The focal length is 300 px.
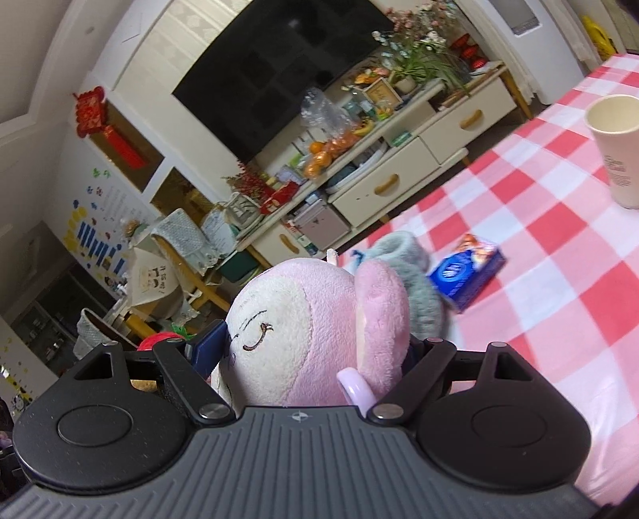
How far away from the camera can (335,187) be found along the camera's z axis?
1.415 m

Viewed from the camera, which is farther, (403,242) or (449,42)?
(449,42)

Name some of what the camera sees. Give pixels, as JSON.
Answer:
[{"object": "pink doll", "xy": [303, 339]}]

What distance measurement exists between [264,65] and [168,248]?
3.750ft

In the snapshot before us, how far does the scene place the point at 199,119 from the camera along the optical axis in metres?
1.535

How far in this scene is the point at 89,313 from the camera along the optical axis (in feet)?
4.577

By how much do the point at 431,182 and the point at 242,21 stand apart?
1307 millimetres

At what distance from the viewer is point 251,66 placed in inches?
52.59

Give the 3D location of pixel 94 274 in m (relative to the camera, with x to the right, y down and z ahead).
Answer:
(-2.257, 0.211, 2.580)

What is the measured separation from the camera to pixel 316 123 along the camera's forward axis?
4.085ft

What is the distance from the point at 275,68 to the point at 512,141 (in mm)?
1362

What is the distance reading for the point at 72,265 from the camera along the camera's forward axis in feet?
11.804

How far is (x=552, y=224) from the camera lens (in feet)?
0.656

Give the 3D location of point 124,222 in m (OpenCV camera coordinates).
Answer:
(-1.331, -0.234, 1.868)

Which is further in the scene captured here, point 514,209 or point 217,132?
point 217,132

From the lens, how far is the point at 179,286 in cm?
169.5

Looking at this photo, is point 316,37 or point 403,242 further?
point 316,37

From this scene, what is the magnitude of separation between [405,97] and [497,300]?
1.283m
